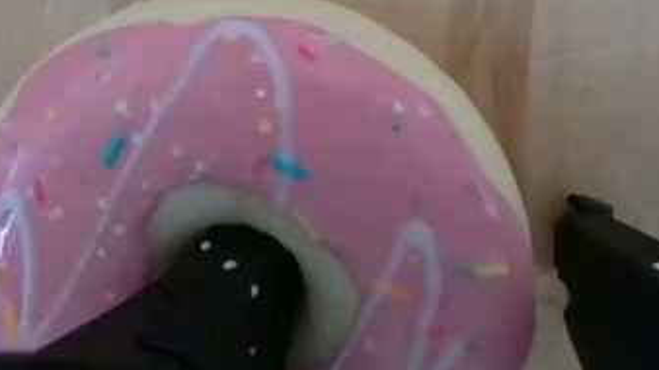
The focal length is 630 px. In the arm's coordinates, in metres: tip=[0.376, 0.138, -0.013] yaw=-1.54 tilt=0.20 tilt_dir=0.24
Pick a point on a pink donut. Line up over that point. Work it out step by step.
Pink donut: at (381, 193)
Spot straight below the gripper: (425, 223)
Error right in the picture ≈ -0.008 m
Error up in the picture ≈ 0.014 m
Picture right, in the arm's axes = (cos(yaw), sin(yaw)) = (cos(-1.54), sin(-1.54)) = (0.031, -1.000)
Picture up, in the arm's axes = (-sin(yaw), cos(yaw)) = (1.000, 0.031)
Move = error right * picture right + error up * picture up = -0.008 * (0.031, -1.000) + 0.014 * (1.000, 0.031) = (0.014, 0.008) m
Goal = tip + move = (0.376, 0.138) + (0.014, 0.008) = (0.390, 0.146) m
Length of the move = sqrt(0.014^2 + 0.008^2) = 0.016 m
Lined up already (within 0.02 m)? 0.016 < 0.02, so yes
